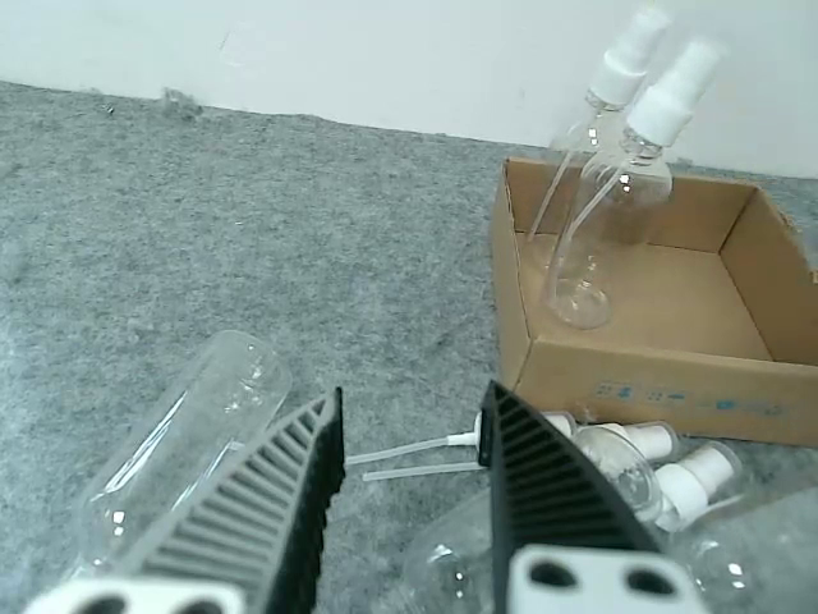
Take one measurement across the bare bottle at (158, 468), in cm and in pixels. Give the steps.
Actual span ≈ 11.7 cm
Opposite edges: (76, 558), (270, 347)
Span in pixels = sqrt((270 - 76)^2 + (558 - 347)^2) = 287 px
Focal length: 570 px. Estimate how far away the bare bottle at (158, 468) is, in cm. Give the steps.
Distance = focal length * actual span / span in pixels = 570 * 11.7 / 287 = 23.2 cm
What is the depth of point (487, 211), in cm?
39.2
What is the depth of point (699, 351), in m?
0.32
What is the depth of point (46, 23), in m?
0.43
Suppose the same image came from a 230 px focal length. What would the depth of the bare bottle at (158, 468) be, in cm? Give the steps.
Distance = focal length * actual span / span in pixels = 230 * 11.7 / 287 = 9.4 cm
